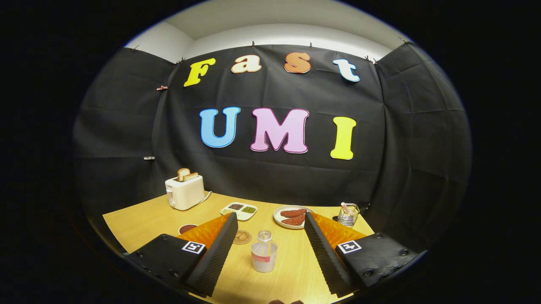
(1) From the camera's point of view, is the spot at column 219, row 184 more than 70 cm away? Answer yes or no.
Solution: yes
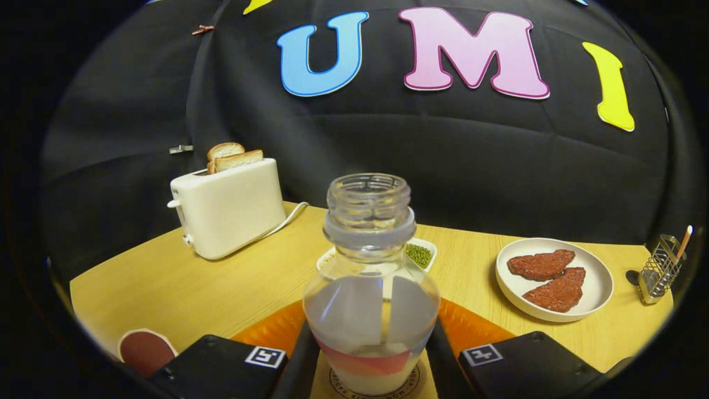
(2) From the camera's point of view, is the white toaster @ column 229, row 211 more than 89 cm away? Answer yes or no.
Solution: no
